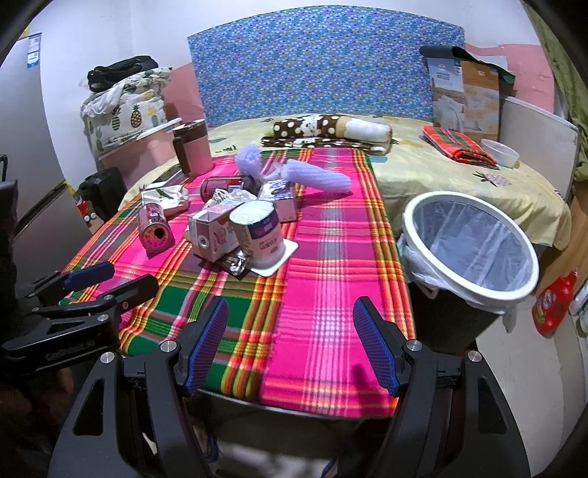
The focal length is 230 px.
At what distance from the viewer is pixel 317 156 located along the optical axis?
50.8cm

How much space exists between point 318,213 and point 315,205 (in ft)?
0.076

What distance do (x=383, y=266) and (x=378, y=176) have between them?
43.6cm

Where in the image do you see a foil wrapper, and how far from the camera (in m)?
(235, 263), 0.250 m

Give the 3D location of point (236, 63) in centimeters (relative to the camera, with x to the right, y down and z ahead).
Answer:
(-34.5, -124.3, 116.3)

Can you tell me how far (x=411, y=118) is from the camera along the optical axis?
1.182 metres

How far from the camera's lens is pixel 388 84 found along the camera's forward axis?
3.554 ft

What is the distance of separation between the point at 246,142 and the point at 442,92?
1.177 meters

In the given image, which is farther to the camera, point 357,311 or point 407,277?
point 407,277

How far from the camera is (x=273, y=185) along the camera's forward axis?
338mm

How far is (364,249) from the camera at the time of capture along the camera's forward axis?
0.256m

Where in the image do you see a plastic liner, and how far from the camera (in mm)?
(468, 245), 331 mm

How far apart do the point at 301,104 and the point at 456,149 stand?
1.049 meters

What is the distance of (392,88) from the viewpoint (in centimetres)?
109.8

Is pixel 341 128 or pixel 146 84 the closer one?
pixel 341 128

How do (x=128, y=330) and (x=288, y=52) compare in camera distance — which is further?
(x=288, y=52)

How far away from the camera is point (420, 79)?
99.3 centimetres

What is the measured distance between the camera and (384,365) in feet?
0.241

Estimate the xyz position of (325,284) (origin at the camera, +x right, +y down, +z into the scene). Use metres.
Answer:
(0.039, 0.041, 0.223)

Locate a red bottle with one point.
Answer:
(555,305)
